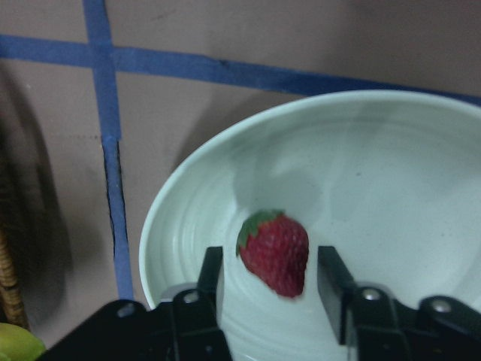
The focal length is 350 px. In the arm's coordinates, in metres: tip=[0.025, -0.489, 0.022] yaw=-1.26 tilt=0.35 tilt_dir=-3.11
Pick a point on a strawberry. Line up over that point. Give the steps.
Strawberry: at (273, 241)
Spot straight below the gripper: (271, 264)
Gap right in the picture ≈ 0.001 m
Gap up in the picture ≈ 0.016 m
Picture right, in the arm's axes = (cos(yaw), sin(yaw)) = (cos(-1.26), sin(-1.26)) = (0.306, -0.952)
Picture up, in the arm's axes = (-sin(yaw), cos(yaw)) = (0.952, 0.306)
Move = gap right × picture right + gap up × picture up = 0.001 × (0.306, -0.952) + 0.016 × (0.952, 0.306) = (0.016, 0.004) m
Goal = tip + move = (0.025, -0.489) + (0.016, 0.004) = (0.041, -0.485) m
Distance to move = √(0.016² + 0.004²) = 0.016 m
Already lined up (within 0.02 m)? 0.016 < 0.02, so yes
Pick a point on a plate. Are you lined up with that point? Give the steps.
Plate: at (376, 169)
Spot straight below the gripper: (271, 264)
Gap right in the picture ≈ 0.043 m
Gap up in the picture ≈ 0.041 m
Picture right, in the arm's axes = (cos(yaw), sin(yaw)) = (cos(-1.26), sin(-1.26)) = (0.306, -0.952)
Picture up, in the arm's axes = (-sin(yaw), cos(yaw)) = (0.952, 0.306)
Move = gap right × picture right + gap up × picture up = 0.043 × (0.306, -0.952) + 0.041 × (0.952, 0.306) = (0.052, -0.028) m
Goal = tip + move = (0.025, -0.489) + (0.052, -0.028) = (0.077, -0.517) m
Distance to move = √(0.052² + (-0.028)²) = 0.059 m
Lined up (within 0.02 m)? 0.059 ≥ 0.02, so no
